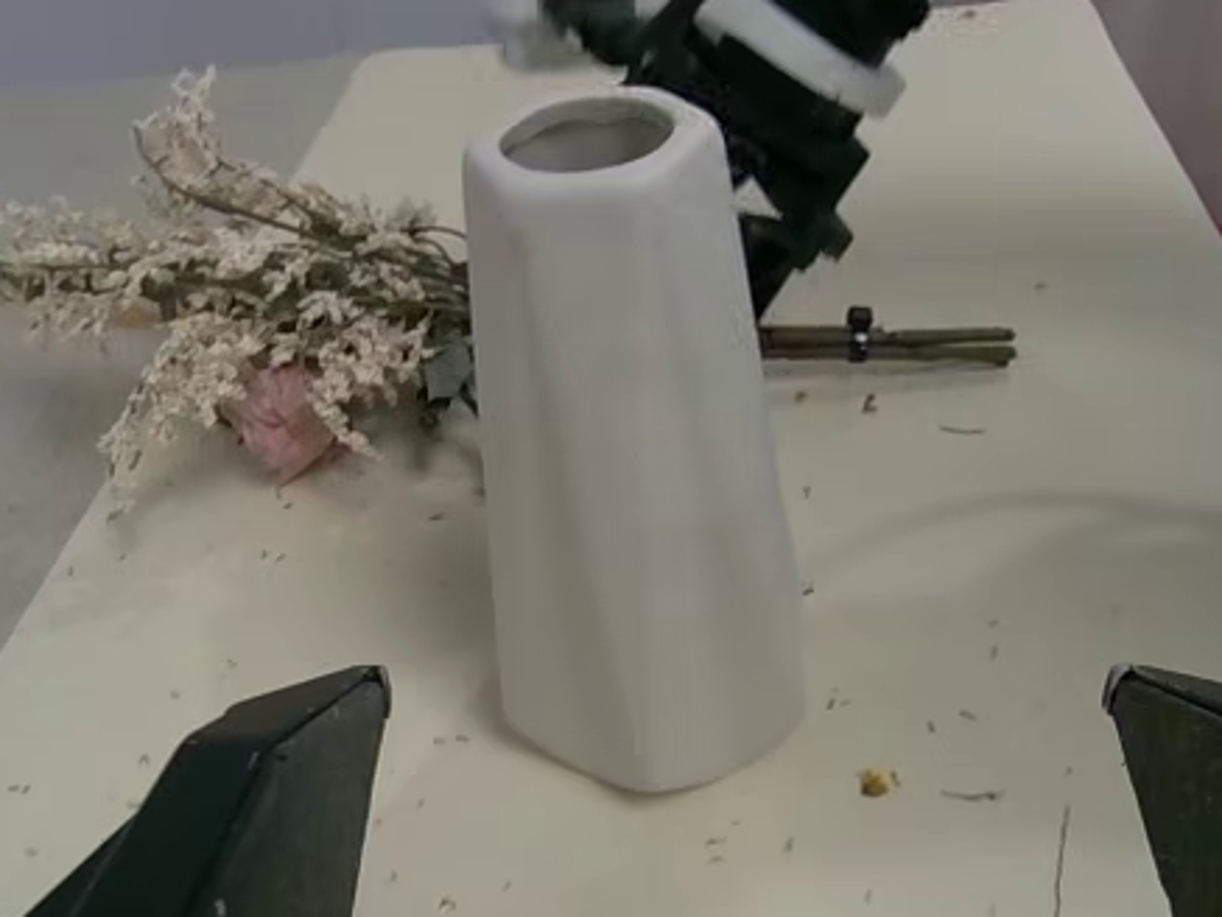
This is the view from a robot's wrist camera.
The span of the pale pink rose from edge to edge is 3 centimeters.
